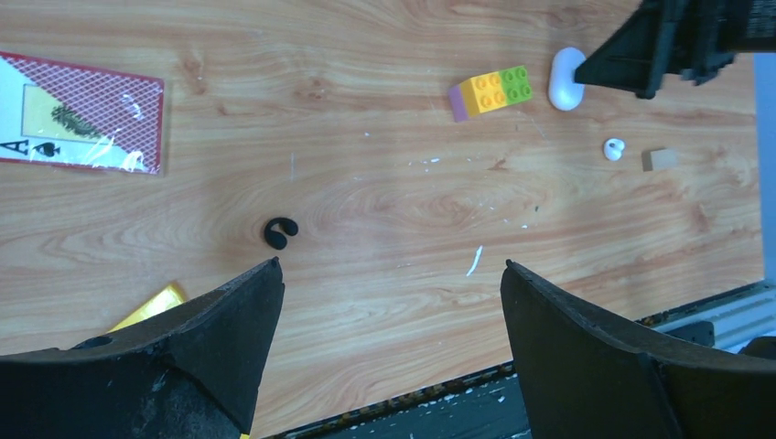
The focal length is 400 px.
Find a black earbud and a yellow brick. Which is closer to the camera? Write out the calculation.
Black earbud: at (275, 240), depth ≈ 30.6 cm
Yellow brick: at (480, 89), depth ≈ 34.4 cm
Comparison: 30.6 < 34.4
Closer to the camera: black earbud
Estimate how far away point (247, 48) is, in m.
0.302
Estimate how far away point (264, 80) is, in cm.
30.8
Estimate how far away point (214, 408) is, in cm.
9.3
